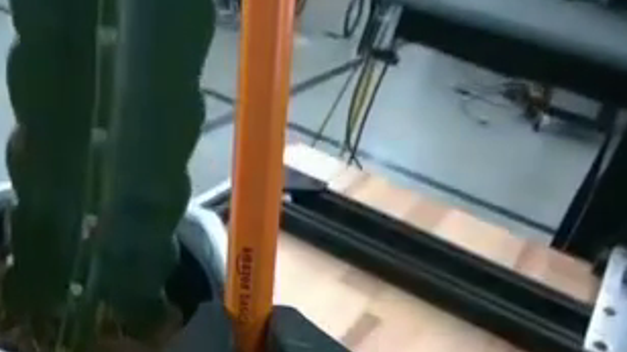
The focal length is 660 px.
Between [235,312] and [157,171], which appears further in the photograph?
[157,171]

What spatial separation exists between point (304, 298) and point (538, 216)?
246.5 cm

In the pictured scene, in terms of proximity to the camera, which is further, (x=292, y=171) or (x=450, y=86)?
(x=450, y=86)

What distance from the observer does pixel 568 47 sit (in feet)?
2.799

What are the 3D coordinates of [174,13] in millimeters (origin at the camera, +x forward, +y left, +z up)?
(204, 44, 51)

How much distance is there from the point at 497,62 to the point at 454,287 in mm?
437

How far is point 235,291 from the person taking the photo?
9.6 cm

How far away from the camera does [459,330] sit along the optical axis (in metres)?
0.518

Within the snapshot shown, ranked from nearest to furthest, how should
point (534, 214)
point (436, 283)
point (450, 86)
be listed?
1. point (436, 283)
2. point (534, 214)
3. point (450, 86)

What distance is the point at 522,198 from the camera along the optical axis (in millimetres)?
2935

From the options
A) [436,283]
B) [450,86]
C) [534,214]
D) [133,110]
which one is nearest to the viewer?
[133,110]

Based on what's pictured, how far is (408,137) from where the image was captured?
327.9cm

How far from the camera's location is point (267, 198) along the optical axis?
9.4 centimetres

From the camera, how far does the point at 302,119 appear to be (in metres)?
3.106

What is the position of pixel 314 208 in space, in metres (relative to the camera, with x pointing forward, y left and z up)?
(0.619, 0.002, -0.030)

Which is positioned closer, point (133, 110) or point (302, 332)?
point (302, 332)

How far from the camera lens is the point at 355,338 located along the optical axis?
476 mm

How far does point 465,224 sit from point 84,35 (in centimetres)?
53.3

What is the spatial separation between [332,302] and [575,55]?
1.662ft

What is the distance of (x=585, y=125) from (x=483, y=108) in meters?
0.580

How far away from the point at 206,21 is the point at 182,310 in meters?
0.125

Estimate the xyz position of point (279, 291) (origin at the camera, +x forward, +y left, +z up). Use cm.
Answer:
(50.2, 2.7, -8.8)

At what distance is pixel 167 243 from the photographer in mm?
245
